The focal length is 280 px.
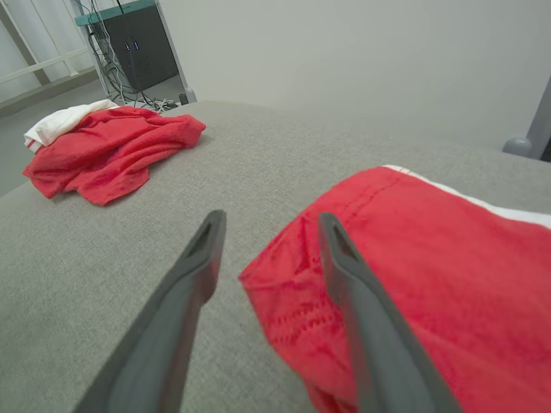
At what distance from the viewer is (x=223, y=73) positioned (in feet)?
2.884

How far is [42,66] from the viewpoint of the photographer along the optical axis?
219.5 cm

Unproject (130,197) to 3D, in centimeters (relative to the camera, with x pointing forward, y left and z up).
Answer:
(29.5, 15.4, 1.0)

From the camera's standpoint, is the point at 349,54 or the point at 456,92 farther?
the point at 349,54

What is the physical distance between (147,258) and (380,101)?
1.877 feet

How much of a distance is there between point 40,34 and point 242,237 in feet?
9.865

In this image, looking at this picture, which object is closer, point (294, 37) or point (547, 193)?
point (547, 193)

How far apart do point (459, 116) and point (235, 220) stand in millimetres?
511

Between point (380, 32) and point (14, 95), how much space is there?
9.538ft

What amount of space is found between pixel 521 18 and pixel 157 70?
2152mm

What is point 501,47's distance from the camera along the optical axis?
43.0cm

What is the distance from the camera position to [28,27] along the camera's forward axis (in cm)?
207.1

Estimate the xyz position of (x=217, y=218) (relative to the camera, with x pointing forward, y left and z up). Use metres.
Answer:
(0.102, 0.021, -0.004)

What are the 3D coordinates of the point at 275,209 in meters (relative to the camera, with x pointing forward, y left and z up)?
(0.248, 0.001, -0.003)

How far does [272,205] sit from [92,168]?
21.9cm

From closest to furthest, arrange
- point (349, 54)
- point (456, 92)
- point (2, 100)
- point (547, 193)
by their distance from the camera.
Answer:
point (547, 193)
point (456, 92)
point (349, 54)
point (2, 100)

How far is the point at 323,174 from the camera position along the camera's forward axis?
0.280m

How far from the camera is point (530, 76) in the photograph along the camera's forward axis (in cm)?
42.7

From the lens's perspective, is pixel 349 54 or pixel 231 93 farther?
pixel 231 93

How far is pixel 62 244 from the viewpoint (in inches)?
10.14

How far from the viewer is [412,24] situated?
1.604ft

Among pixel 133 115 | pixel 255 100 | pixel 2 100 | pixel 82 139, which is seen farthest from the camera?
pixel 2 100

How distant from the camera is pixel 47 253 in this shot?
252mm
